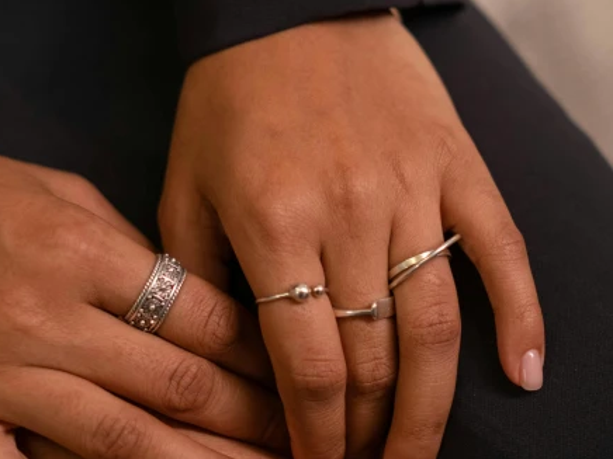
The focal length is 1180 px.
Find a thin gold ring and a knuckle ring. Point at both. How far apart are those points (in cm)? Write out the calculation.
Thin gold ring: at (423, 261), depth ≈ 28.4 cm
Knuckle ring: at (156, 295), depth ≈ 28.4 cm
Offset across the image ≈ 6.5 cm
Depth offset = 28.4 − 28.4 = 0.0 cm
Straight-line distance = √(offset across the image² + depth offset²) = √(6.5² + 0.0²) = 6.5 cm
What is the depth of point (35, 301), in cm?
28.2
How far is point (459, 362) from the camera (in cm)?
29.3
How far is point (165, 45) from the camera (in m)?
0.35
